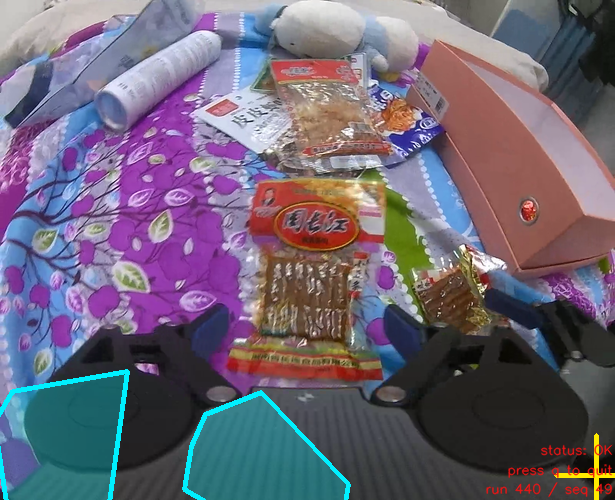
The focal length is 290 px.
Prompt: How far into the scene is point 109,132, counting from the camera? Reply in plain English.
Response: The estimated depth of point 109,132 from the camera is 247 mm.

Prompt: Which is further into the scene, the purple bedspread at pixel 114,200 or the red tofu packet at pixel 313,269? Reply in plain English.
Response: Between the red tofu packet at pixel 313,269 and the purple bedspread at pixel 114,200, the one that lies farther from the camera is the purple bedspread.

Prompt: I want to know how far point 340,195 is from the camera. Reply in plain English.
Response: The camera is separated from point 340,195 by 157 mm.

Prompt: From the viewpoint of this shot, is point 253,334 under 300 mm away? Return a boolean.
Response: true

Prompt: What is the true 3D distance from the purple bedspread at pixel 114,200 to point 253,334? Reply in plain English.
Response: Straight-line distance, the purple bedspread at pixel 114,200 to point 253,334: 155 mm.

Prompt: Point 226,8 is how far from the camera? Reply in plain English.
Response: Seen from the camera, point 226,8 lies at a depth of 372 mm.

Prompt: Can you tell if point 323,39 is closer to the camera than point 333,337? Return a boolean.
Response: false

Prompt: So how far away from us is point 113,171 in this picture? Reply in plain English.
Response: The camera sees point 113,171 at a depth of 210 mm.

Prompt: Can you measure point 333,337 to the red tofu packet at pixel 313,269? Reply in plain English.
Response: distance from point 333,337 to the red tofu packet at pixel 313,269 is roughly 38 mm

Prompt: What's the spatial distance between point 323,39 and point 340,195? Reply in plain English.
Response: The straight-line distance between point 323,39 and point 340,195 is 306 mm.

